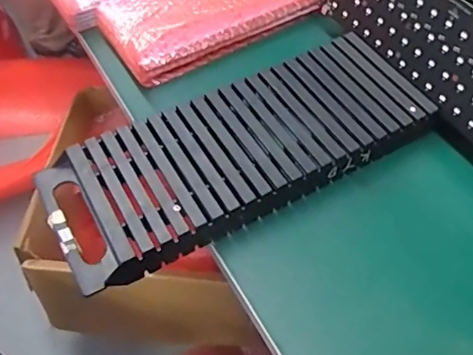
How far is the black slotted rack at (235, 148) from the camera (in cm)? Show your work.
Edge pixels: (58, 241), (398, 71)
Real size ≈ 34.5 cm
Apparent size = √((398 − 58)² + (241 − 71)²) = 380 px
Focal length ≈ 520 px
Depth = focal length × real size / apparent size = 520 × 34.5 / 380 = 47.2 cm
